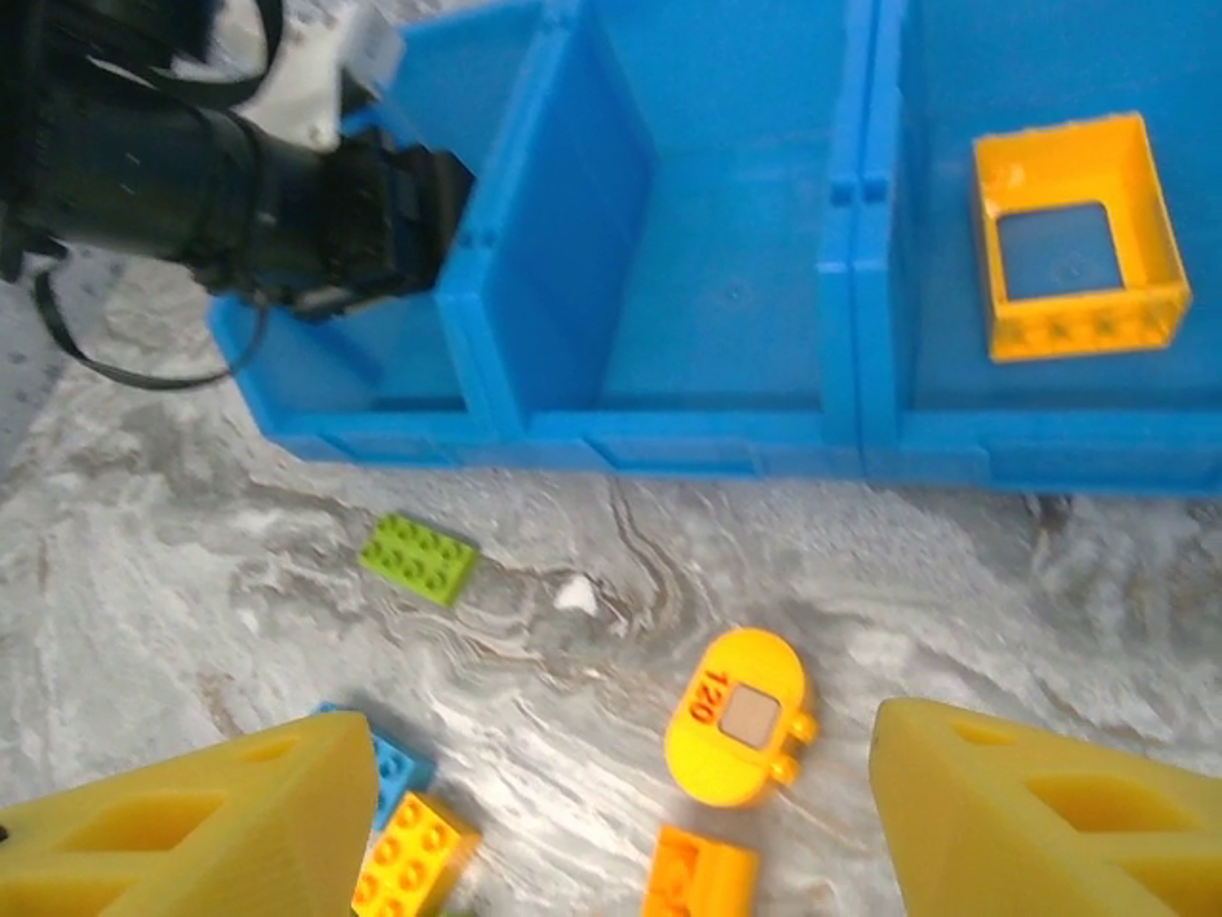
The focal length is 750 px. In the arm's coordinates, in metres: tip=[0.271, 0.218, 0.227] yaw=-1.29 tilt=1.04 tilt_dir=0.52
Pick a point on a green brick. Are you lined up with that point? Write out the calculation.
Green brick: at (413, 554)
Going straight down, the gripper lands at: (853, 845)
Error right in the image ≈ -0.191 m
Error up in the image ≈ 0.139 m
Image right, in the arm's axes = (cos(yaw), sin(yaw)) = (cos(-1.29), sin(-1.29)) = (0.277, -0.961)
Image up, in the arm's axes = (-sin(yaw), cos(yaw)) = (0.961, 0.277)
Move = error right × image right + error up × image up = -0.191 × (0.277, -0.961) + 0.139 × (0.961, 0.277) = (0.081, 0.222) m
Goal = tip + move = (0.271, 0.218) + (0.081, 0.222) = (0.352, 0.440) m
Length of the move = √(0.081² + 0.222²) = 0.236 m
Lined up (within 0.02 m)? 0.236 ≥ 0.02, so no
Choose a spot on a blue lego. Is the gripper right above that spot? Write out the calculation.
Blue lego: at (405, 772)
Going straight down, the gripper lands at: (853, 845)
Error right in the image ≈ -0.176 m
Error up in the image ≈ 0.034 m
Image right, in the arm's axes = (cos(yaw), sin(yaw)) = (cos(-1.29), sin(-1.29)) = (0.277, -0.961)
Image up, in the arm's axes = (-sin(yaw), cos(yaw)) = (0.961, 0.277)
Move = error right × image right + error up × image up = -0.176 × (0.277, -0.961) + 0.034 × (0.961, 0.277) = (-0.016, 0.179) m
Goal = tip + move = (0.271, 0.218) + (-0.016, 0.179) = (0.255, 0.397) m
Length of the move = √((-0.016)² + 0.179²) = 0.180 m
Lined up (within 0.02 m)? 0.180 ≥ 0.02, so no
